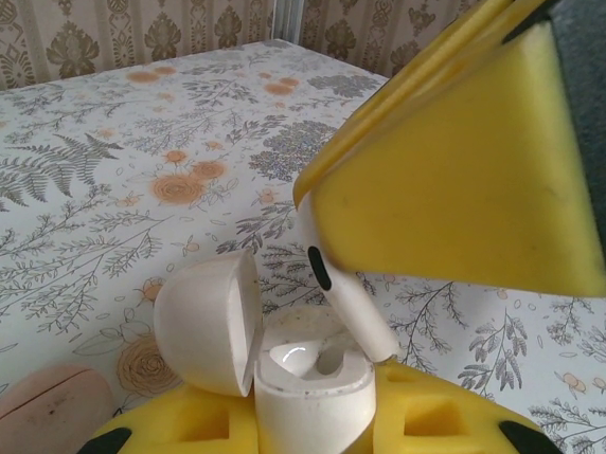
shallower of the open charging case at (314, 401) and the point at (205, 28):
The open charging case at (314, 401).
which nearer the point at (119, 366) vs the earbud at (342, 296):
The earbud at (342, 296).
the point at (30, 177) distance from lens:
34.3 cm.
